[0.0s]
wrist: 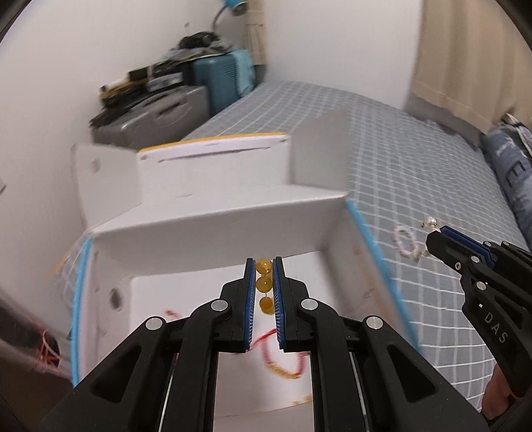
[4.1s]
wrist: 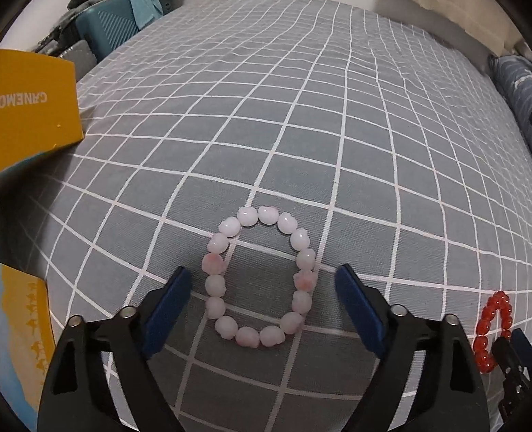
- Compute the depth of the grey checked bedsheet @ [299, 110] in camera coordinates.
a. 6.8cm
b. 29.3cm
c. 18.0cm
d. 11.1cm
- c. 18.0cm
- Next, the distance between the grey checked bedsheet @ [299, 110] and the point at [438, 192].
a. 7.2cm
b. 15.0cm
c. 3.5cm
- b. 15.0cm
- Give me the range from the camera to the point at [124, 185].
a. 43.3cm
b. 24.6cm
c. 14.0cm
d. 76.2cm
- c. 14.0cm
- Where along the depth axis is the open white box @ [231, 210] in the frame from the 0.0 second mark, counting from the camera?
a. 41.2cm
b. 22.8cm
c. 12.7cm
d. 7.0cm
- b. 22.8cm
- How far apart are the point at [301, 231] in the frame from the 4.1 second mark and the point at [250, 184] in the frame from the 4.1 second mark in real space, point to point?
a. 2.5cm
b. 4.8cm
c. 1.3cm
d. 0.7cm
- b. 4.8cm
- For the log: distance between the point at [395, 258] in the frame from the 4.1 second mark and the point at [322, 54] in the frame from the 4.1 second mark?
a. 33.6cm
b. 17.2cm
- a. 33.6cm
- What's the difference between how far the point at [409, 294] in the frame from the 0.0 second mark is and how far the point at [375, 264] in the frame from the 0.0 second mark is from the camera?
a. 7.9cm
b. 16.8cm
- a. 7.9cm
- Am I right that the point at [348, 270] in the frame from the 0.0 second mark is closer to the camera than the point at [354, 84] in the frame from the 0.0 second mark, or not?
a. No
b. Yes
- b. Yes
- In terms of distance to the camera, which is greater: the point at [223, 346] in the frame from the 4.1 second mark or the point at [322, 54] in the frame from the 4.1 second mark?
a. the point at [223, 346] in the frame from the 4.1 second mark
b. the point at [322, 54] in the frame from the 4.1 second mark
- b. the point at [322, 54] in the frame from the 4.1 second mark
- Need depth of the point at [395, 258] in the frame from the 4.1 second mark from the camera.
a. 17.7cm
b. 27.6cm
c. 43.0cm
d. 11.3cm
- d. 11.3cm
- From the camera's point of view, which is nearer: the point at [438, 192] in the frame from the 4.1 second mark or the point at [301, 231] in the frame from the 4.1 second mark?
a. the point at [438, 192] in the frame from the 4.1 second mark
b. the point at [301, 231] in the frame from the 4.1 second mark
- b. the point at [301, 231] in the frame from the 4.1 second mark
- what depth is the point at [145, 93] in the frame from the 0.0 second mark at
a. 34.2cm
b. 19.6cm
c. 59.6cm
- c. 59.6cm
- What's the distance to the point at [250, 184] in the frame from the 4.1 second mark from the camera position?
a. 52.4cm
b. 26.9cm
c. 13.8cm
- c. 13.8cm
